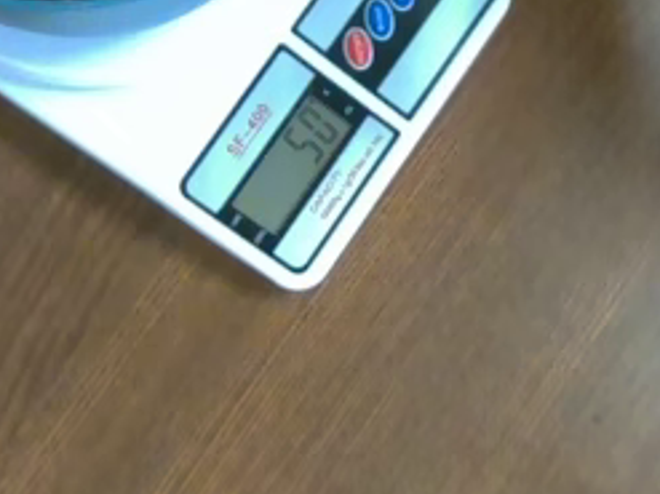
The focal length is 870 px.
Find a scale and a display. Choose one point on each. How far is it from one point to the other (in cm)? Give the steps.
Scale: pixel (252, 105), depth ~ 32.0 cm
Display: pixel (289, 172), depth ~ 32.4 cm
Offset in the image plane ~ 2.7 cm
Depth offset = 32.4 - 32.0 = 0.4 cm
Distance = sqrt(offset in the image plane**2 + depth offset**2) = sqrt(2.7**2 + 0.4**2) = 2.7 cm
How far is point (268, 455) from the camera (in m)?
0.34
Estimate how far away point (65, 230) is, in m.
0.33
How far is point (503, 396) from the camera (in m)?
0.35
